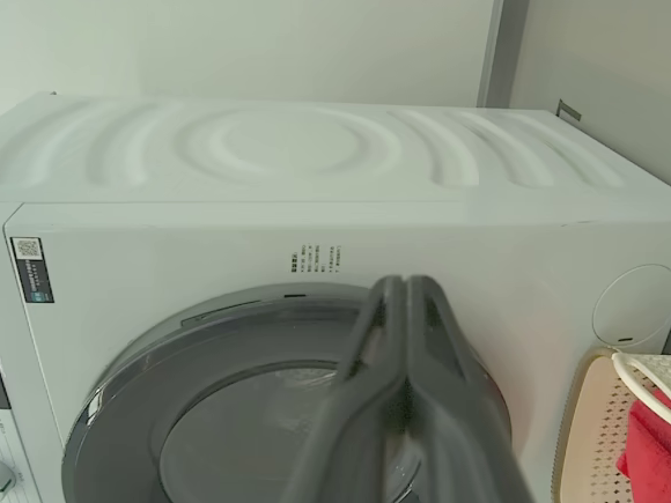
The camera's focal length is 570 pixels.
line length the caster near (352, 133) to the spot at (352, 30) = not found
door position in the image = (109, 452)
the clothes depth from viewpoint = 497 millimetres
